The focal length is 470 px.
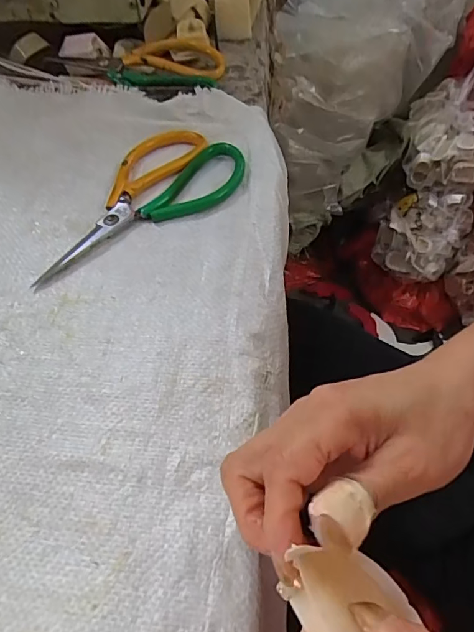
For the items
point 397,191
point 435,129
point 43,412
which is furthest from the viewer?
point 397,191

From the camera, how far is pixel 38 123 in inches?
17.54

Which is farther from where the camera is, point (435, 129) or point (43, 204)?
point (435, 129)

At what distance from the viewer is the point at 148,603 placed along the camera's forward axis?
22.3cm

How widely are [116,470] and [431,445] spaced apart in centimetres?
16.5

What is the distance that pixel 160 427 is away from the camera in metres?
0.274

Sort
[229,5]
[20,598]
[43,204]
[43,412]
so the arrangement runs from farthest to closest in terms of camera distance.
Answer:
[229,5], [43,204], [43,412], [20,598]

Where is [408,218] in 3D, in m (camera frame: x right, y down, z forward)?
(0.371, -0.212, 1.021)

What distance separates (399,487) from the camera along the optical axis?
18.1 centimetres

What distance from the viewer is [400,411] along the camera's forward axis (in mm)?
189

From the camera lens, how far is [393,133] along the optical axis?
1044 mm

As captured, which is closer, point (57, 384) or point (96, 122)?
point (57, 384)

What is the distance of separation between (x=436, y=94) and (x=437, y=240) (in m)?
0.332

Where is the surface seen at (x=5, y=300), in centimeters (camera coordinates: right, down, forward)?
(-16.4, -1.1, 33.6)

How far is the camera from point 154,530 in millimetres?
243

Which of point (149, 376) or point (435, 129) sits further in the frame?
point (435, 129)

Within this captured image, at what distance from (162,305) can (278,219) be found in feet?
0.387

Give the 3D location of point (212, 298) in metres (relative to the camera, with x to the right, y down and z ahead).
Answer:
(-0.017, -0.012, 0.326)

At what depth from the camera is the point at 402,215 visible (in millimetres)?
1027

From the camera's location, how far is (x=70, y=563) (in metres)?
0.236

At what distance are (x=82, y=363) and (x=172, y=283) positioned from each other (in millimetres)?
82

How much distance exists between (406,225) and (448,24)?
0.464 metres
